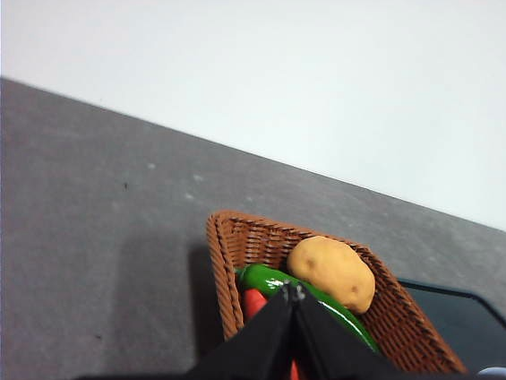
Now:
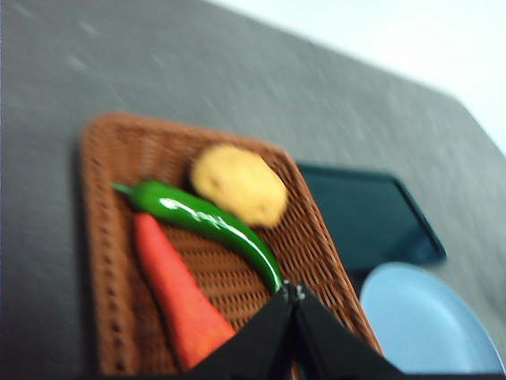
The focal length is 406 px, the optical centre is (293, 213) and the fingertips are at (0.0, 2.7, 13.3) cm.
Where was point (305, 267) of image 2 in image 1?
[405, 348]
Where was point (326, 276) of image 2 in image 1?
[430, 353]
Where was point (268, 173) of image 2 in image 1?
[357, 256]
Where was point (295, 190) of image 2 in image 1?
[382, 279]
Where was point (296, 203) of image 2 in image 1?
[386, 291]
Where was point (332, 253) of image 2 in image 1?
[432, 331]
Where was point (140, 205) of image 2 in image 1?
[248, 283]
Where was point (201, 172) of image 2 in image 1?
[298, 256]
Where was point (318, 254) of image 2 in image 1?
[417, 334]
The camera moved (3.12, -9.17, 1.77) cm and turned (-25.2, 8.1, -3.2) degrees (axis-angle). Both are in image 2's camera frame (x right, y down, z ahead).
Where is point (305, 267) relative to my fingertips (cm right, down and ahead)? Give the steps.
Same point in image 1: (405, 348)
Lens distortion: small
Corrected for the turn = (405, 348) rotated by (25.2, -8.1, 3.2) degrees = (338, 167)
Disparity in y = 167 − 267 = -100 px
Pixels from centre = 167 − 213 = -46 px
Depth = (focal length × move down − pixels from centre × move ahead) / disparity = (406 × (-9.17) − (-46) × 1.77) / (-100) = (-3723.02 − (-81.42)) / (-100) = -3641.6 / (-100) = 36.4 cm
Right of the camera = (x − centre x) × depth / focal length = (305 − 293) × 36.4 / 406 = 1.1 cm
Down from the camera = (y − centre y) × depth / focal length = (267 − 213) × 36.4 / 406 = 4.8 cm
From the fingertips = (right, down, depth) − fingertips = (1.1, 4.8, 36.4) − (0.0, 2.7, 13.3) = (1.1, 2.1, 23.1) cm
Between the fingers? no
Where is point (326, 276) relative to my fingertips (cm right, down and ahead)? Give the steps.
Same point in image 1: (430, 353)
Lens distortion: small
Corrected for the turn = (430, 353) rotated by (25.2, -8.1, 3.2) degrees = (360, 173)
Disparity in y = 173 − 276 = -103 px
Pixels from centre = 173 − 213 = -40 px
Depth = (focal length × move down − pixels from centre × move ahead) / disparity = (406 × (-9.17) − (-40) × 1.77) / (-103) = (-3723.02 − (-70.8)) / (-103) = -3652.22 / (-103) = 35.5 cm
Right of the camera = (x − centre x) × depth / focal length = (326 − 293) × 35.5 / 406 = 2.9 cm
Down from the camera = (y − centre y) × depth / focal length = (276 − 213) × 35.5 / 406 = 5.5 cm
From the fingertips = (right, down, depth) − fingertips = (2.9, 5.5, 35.5) − (0.0, 2.7, 13.3) = (2.9, 2.8, 22.2) cm
Between the fingers? no
